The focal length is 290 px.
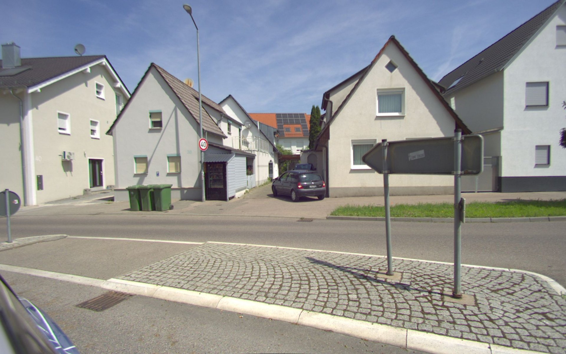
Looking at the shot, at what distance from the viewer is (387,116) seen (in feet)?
47.5

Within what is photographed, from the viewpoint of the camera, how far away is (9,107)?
15.6m

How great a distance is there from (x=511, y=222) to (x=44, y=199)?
69.5ft

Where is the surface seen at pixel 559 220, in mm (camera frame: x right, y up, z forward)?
(7519, -1165, 7872)

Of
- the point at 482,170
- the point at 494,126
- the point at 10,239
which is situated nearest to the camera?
the point at 482,170

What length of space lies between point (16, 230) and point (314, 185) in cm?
1088

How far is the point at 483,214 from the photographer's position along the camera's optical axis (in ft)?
27.5

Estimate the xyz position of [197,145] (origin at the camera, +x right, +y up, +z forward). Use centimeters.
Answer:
(-426, 152, 1536)

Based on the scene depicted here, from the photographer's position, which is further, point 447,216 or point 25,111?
point 25,111

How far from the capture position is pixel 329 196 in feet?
48.8

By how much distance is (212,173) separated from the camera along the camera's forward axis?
1494 centimetres

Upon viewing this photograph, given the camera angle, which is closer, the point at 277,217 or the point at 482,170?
the point at 482,170

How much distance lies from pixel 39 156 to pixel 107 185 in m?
6.33

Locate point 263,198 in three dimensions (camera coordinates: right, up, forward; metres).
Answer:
(-0.84, -1.18, 15.93)

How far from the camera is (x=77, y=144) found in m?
19.2

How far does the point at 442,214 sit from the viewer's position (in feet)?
29.0

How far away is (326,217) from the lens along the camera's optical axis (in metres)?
9.40

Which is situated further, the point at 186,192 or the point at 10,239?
the point at 186,192

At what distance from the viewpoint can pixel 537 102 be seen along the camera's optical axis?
46.7ft

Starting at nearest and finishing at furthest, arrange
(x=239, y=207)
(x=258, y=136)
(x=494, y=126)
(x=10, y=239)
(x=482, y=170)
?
1. (x=482, y=170)
2. (x=10, y=239)
3. (x=239, y=207)
4. (x=494, y=126)
5. (x=258, y=136)

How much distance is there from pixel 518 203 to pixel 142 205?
46.5 ft

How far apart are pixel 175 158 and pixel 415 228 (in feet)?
40.7

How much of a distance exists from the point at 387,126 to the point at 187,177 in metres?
10.5
